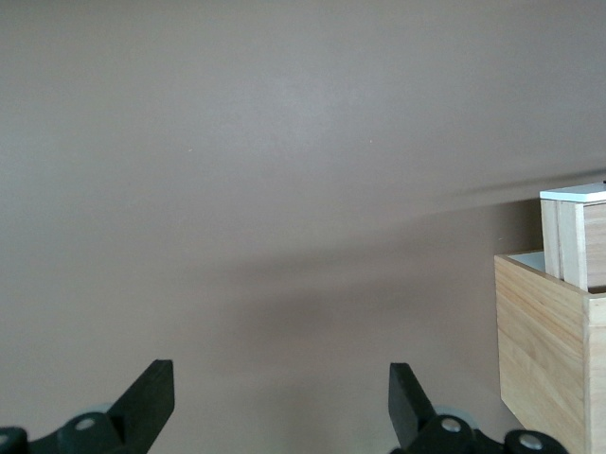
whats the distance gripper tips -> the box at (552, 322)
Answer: 0.422m
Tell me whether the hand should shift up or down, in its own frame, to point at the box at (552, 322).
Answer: down
